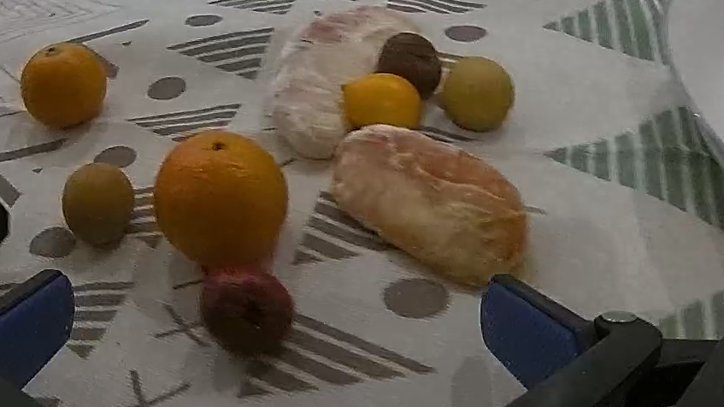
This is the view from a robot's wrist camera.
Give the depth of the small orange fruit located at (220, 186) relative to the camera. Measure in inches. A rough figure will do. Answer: roughly 7 in
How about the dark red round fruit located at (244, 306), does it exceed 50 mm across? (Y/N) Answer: N
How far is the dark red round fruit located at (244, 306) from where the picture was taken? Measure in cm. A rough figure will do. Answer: roughly 16 cm
